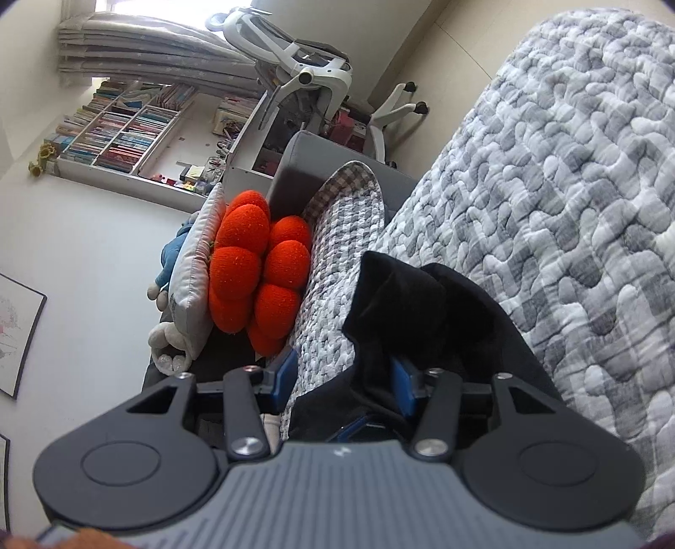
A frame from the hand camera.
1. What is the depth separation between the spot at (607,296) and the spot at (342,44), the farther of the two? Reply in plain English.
It's 1514 millimetres deeper.
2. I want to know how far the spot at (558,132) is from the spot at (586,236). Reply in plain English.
They're about 79 millimetres apart.
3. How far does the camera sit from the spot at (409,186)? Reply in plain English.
Looks like 889 millimetres.
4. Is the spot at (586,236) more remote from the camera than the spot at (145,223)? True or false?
False.
